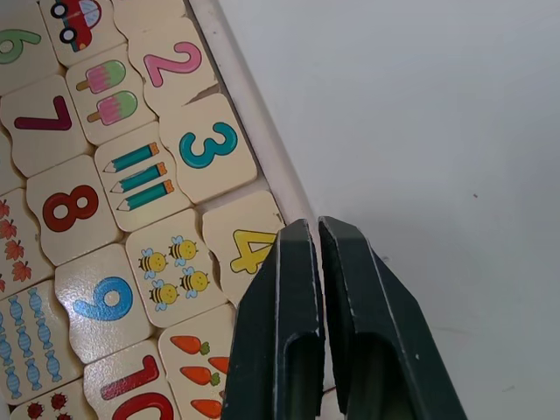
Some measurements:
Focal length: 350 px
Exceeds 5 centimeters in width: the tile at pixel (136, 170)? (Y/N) N
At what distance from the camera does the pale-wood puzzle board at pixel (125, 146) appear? About 13.1 centimeters from the camera.
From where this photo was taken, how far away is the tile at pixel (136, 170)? Its depth is about 12.9 centimeters.
